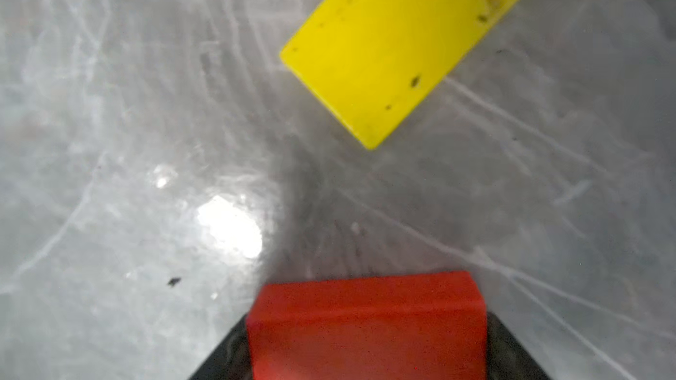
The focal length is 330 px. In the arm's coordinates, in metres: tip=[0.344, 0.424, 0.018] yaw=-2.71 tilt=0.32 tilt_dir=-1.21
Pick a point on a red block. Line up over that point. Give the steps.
Red block: pixel (366, 365)
Where the gripper would land: (356, 332)
Gap right in the picture ≈ 0.002 m
Gap up in the picture ≈ 0.002 m
Picture right, in the arm's axes = (cos(yaw), sin(yaw)) = (cos(-2.71), sin(-2.71)) = (-0.908, -0.418)
Picture up, in the arm's axes = (-sin(yaw), cos(yaw)) = (0.418, -0.908)
Move = gap right · picture right + gap up · picture up = 0.002 · (-0.908, -0.418) + 0.002 · (0.418, -0.908) = (-0.001, -0.003) m
New position = tip + move = (0.344, 0.424) + (-0.001, -0.003) = (0.343, 0.421) m
Length of the move = √((-0.001)² + (-0.003)²) = 0.003 m
Already lined up (within 0.02 m)? 0.003 < 0.02, so yes
